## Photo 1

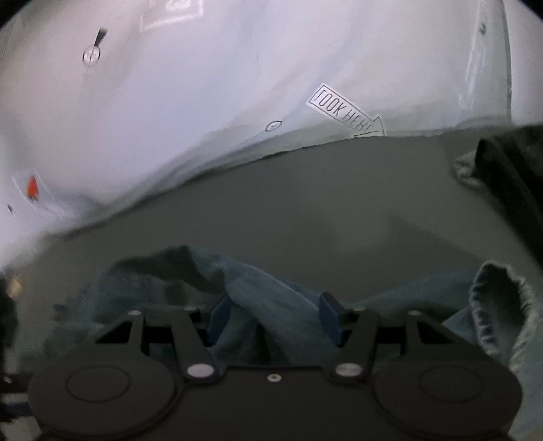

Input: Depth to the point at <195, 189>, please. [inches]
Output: 17 inches
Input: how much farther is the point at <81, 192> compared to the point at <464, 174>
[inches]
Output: 3 inches
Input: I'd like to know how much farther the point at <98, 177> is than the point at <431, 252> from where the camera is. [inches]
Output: 4 inches
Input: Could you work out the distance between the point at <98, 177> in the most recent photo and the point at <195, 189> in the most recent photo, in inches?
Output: 7 inches
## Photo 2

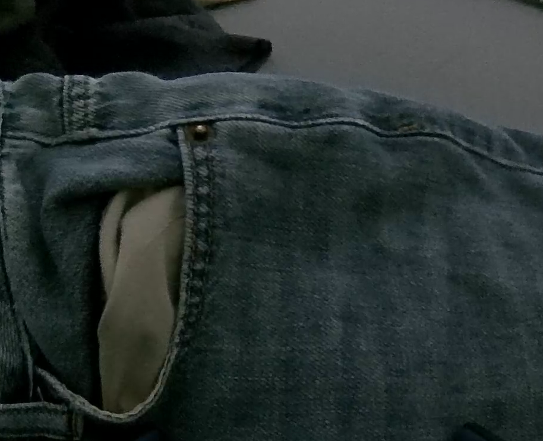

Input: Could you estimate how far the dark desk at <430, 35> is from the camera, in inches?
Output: 12 inches
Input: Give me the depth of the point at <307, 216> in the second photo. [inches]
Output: 6 inches
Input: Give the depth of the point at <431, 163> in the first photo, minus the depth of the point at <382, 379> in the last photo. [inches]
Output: 6 inches
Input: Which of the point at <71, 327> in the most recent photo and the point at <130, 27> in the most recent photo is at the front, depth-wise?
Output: The point at <71, 327> in the most recent photo
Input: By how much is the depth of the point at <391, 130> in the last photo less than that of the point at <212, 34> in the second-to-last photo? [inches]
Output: 2 inches
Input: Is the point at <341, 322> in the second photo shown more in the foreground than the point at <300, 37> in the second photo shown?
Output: Yes
